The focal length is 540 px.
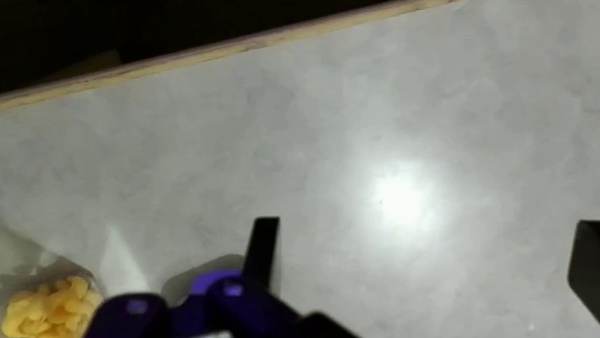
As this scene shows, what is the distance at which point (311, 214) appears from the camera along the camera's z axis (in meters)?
0.560

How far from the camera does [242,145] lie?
53.2cm

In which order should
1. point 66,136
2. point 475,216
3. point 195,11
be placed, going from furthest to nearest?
point 195,11, point 475,216, point 66,136

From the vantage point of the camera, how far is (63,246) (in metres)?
0.557

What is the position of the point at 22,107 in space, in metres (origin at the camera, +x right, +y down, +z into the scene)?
(-0.253, -0.056, 0.509)

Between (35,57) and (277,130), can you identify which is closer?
(277,130)

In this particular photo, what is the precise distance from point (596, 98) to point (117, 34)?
1.038 m

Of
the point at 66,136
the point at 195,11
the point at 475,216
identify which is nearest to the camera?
the point at 66,136

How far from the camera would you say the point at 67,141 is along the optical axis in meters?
0.522

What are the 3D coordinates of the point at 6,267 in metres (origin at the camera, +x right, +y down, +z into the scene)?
(-0.295, 0.100, 0.561)

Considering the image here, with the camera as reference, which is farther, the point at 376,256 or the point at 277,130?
the point at 376,256

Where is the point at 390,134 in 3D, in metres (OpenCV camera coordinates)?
(0.092, -0.035, 0.537)

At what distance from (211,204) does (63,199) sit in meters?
0.142

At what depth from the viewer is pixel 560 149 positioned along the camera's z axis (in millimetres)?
557

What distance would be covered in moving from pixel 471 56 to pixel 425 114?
7.1 cm

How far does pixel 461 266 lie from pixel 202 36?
88.7 cm

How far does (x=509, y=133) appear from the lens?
0.546 meters

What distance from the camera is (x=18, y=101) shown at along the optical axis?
19.96 inches

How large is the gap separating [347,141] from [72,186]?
0.890 feet

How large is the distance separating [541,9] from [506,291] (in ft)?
1.030

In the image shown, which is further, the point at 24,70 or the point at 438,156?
the point at 24,70

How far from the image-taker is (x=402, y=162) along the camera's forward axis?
0.548 metres

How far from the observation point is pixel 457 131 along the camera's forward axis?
0.541 meters
